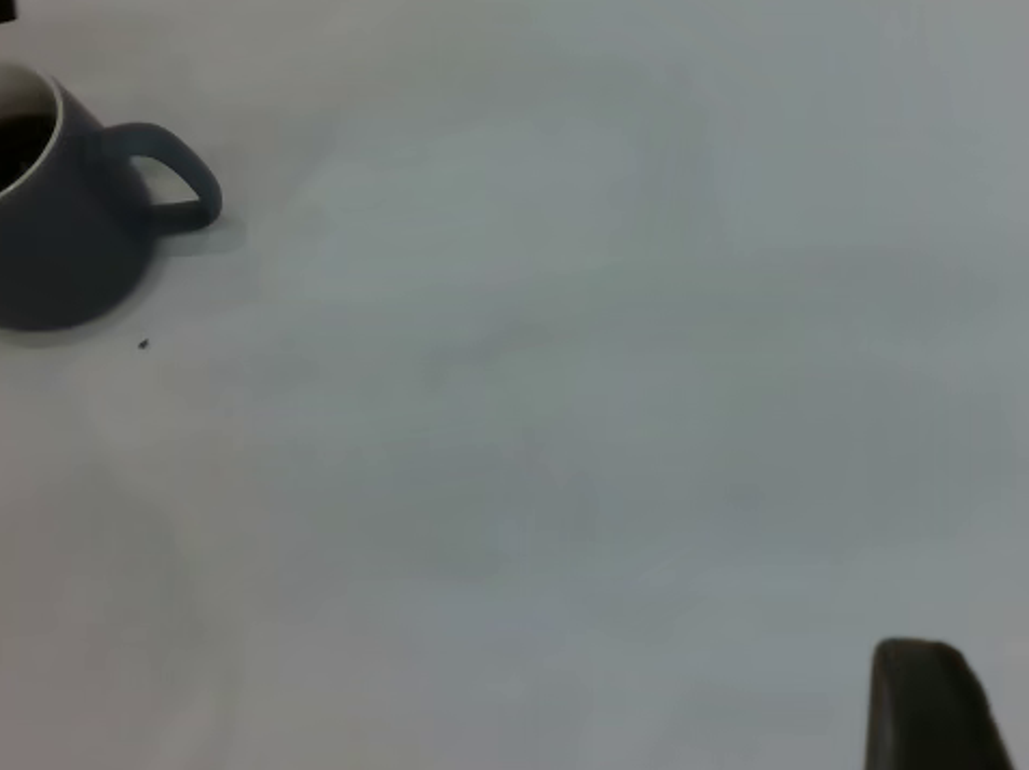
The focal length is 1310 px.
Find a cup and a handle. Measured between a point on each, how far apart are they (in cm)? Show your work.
Cup: at (42, 251), depth: about 52.2 cm
Handle: at (132, 139), depth: about 53.6 cm
Difference in the image plane: about 5.6 cm
Depth difference = 53.6 - 52.2 = 1.4 cm
Straight-line distance = sqrt(difference in the image plane^2 + depth difference^2) = sqrt(5.6^2 + 1.4^2) = 5.8 cm
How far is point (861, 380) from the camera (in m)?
0.525
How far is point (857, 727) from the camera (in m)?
0.460
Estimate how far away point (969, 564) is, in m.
0.486
